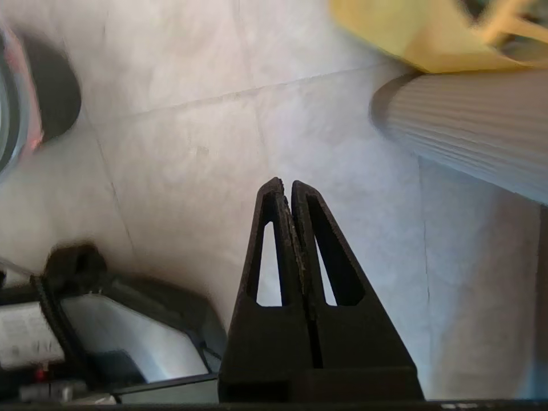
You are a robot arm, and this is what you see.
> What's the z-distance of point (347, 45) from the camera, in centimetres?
The camera is 66.3 centimetres from point (347, 45).
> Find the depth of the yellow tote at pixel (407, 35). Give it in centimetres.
I'd say 54.7 centimetres.
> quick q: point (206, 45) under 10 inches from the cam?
no
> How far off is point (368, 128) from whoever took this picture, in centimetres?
That's 71.0 centimetres.
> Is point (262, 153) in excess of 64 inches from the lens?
no
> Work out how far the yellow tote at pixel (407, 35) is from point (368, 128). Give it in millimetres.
Around 194 millimetres, point to point.
